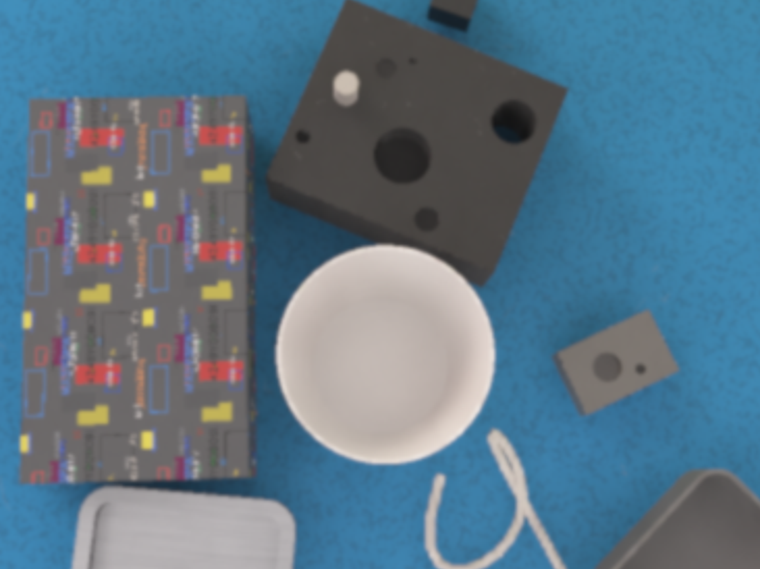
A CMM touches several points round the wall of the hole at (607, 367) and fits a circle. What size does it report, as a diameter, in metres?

0.018 m

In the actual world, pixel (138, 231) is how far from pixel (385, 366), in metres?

0.174 m

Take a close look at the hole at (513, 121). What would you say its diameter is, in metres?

0.027 m

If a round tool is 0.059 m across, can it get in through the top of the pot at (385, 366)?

yes

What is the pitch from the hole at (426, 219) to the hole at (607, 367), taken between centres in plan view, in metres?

0.137 m

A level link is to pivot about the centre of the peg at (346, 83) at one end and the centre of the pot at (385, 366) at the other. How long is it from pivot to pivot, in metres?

0.155 m

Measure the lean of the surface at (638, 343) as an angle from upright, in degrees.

90°

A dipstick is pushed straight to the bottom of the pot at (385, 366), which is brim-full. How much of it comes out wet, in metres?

0.087 m

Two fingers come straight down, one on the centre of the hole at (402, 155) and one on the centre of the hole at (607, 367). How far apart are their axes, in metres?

0.172 m

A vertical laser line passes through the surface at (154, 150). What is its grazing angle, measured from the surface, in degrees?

90°

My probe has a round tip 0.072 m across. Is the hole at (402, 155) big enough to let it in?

no

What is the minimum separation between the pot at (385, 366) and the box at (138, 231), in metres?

0.017 m

